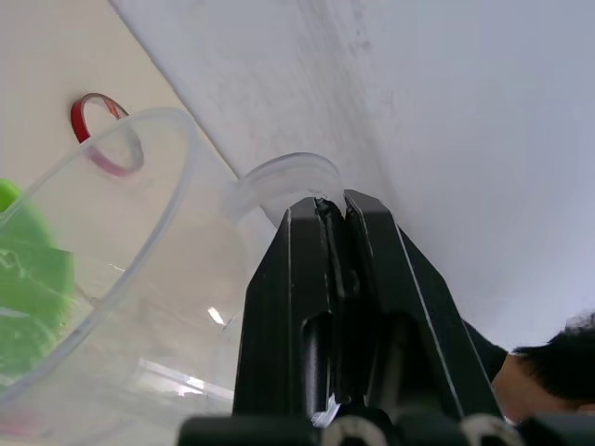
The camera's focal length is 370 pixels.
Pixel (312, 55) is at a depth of 0.558 meters.
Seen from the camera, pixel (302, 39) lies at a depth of 0.543 meters.
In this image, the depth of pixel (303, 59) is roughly 0.562 meters.
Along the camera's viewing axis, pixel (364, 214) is 0.073 meters out.
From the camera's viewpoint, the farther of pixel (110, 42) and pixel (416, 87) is pixel (416, 87).
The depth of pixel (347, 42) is 0.544 meters.
